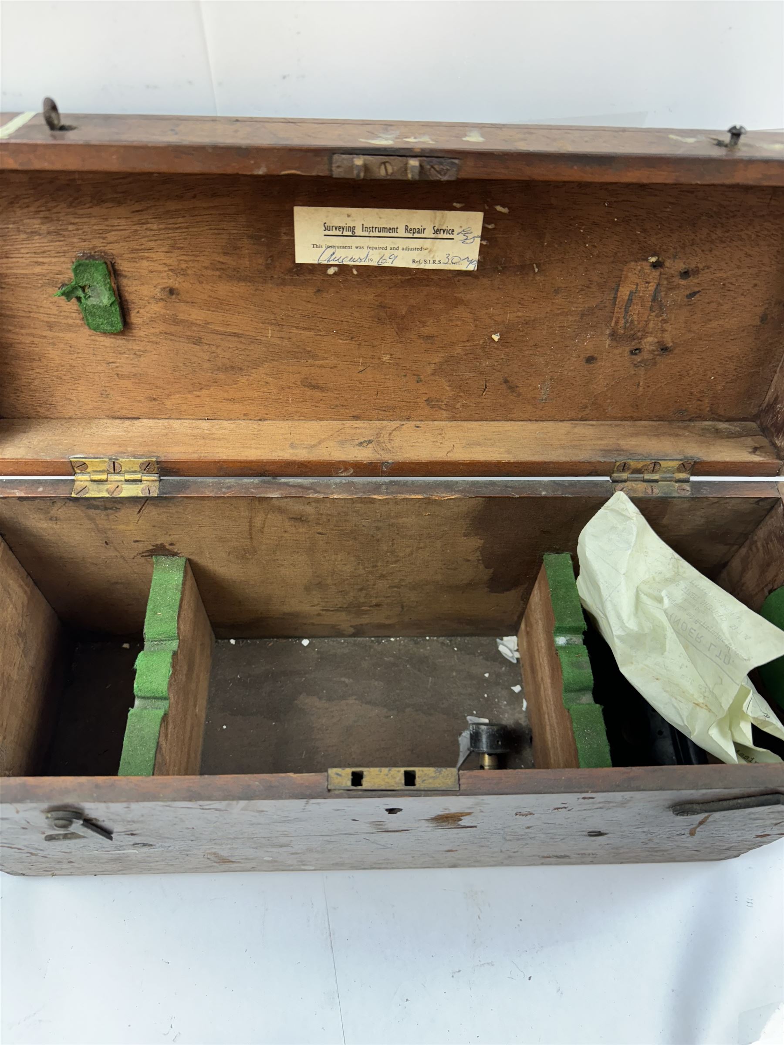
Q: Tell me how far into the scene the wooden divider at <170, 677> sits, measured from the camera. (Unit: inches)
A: around 24.6 in
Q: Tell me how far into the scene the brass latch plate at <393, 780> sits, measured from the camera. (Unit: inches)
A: around 20.7 in
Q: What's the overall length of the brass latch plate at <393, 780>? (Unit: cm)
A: around 6.2 cm
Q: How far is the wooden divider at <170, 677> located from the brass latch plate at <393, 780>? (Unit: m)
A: around 0.163 m
